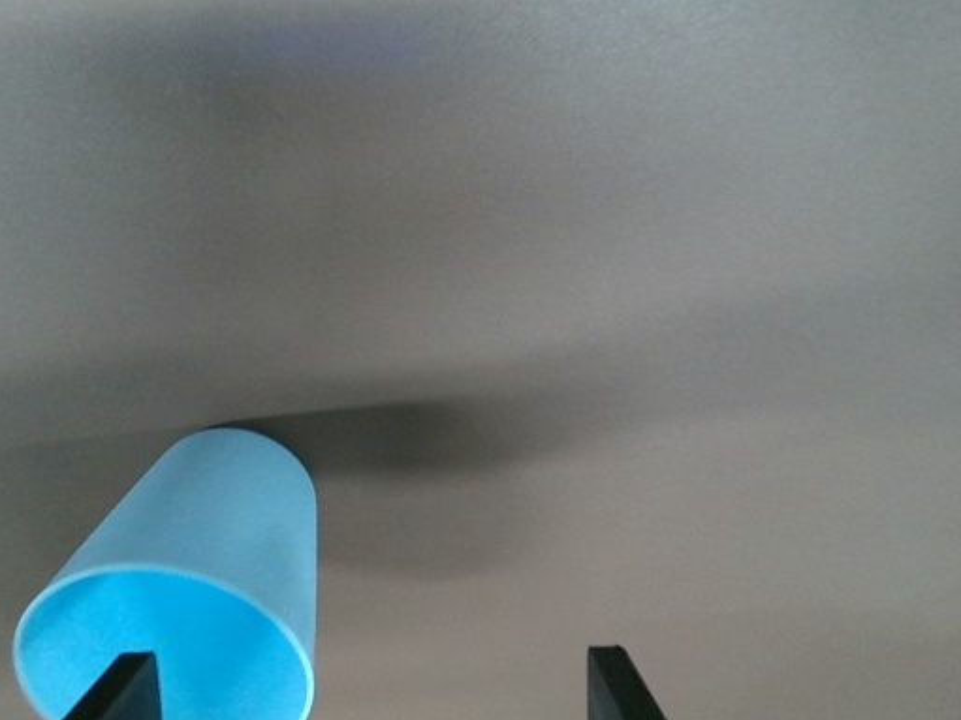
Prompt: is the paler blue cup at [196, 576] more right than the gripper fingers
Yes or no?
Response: no

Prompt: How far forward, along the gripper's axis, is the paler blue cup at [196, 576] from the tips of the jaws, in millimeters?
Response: 11

